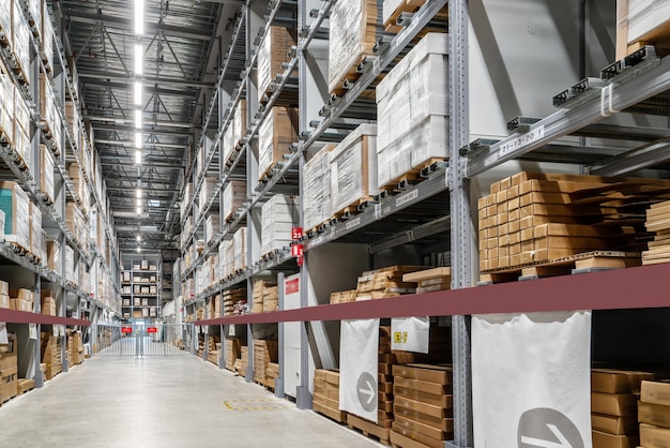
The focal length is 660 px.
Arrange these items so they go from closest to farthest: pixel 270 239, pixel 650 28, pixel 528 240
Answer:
pixel 650 28 < pixel 528 240 < pixel 270 239

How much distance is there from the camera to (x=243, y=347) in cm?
1397

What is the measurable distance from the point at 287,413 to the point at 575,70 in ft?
17.4

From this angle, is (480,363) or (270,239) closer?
(480,363)

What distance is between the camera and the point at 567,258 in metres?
3.55

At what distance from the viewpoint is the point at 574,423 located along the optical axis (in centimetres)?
316

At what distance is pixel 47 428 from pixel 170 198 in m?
31.3

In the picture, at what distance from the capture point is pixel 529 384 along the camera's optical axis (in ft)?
11.4

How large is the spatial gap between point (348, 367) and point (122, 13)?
1404 cm

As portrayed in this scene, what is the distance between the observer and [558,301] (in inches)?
130

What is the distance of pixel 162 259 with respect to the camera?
4794 cm

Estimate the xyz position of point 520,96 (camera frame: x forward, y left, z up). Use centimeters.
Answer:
(470, -132, 90)

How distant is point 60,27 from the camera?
53.4ft

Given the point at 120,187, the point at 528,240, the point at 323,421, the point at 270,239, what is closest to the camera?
the point at 528,240

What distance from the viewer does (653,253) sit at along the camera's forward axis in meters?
2.97

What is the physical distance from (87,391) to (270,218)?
4332 millimetres

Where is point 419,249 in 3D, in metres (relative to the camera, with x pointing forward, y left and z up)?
(8.95, -1.14, -0.34)

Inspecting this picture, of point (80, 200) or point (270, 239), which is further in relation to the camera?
point (80, 200)

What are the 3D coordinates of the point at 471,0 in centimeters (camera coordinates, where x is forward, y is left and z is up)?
(458, -95, 155)

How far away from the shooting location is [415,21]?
5.27 metres

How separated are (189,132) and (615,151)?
21700 mm

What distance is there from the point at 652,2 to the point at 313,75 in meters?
6.14

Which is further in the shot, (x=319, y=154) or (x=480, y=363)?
(x=319, y=154)
